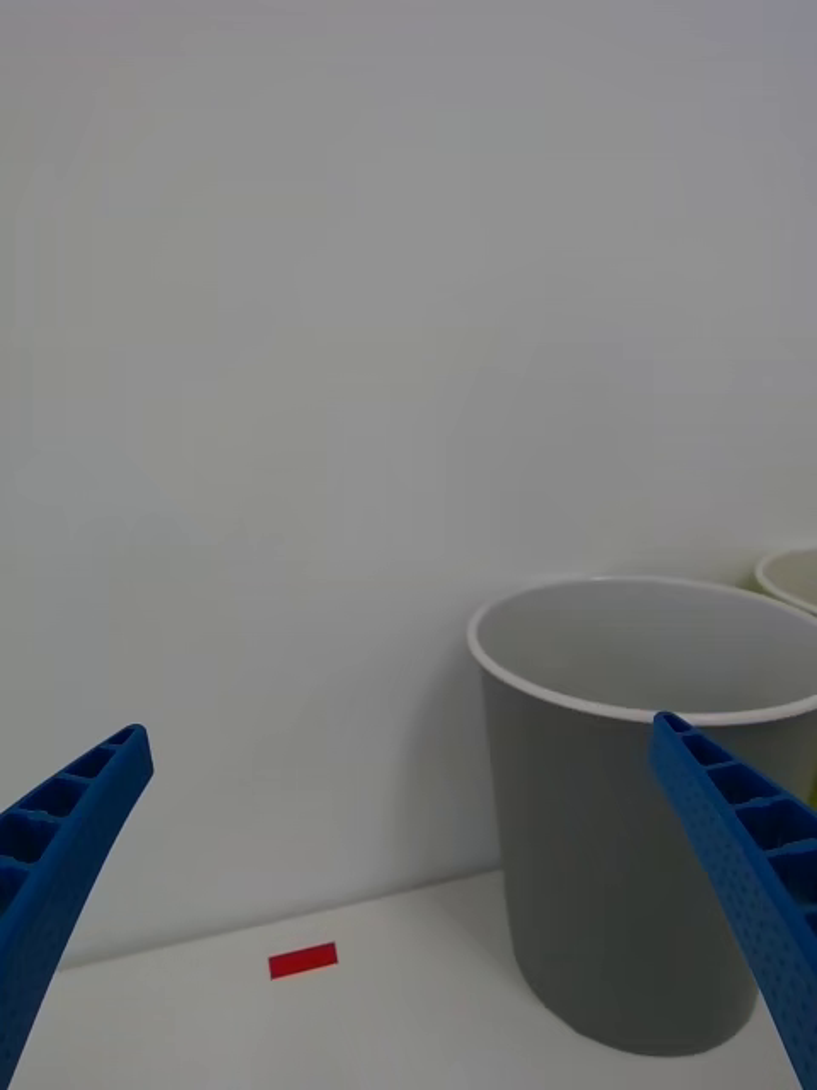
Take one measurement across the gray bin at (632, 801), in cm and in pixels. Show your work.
Real span ≈ 28.9 cm
Edges: (641, 578), (641, 1053)
Span in pixels = 1053 - 578 = 475 px
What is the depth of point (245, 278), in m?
0.384
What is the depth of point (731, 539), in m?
0.515
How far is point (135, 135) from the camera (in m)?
0.355
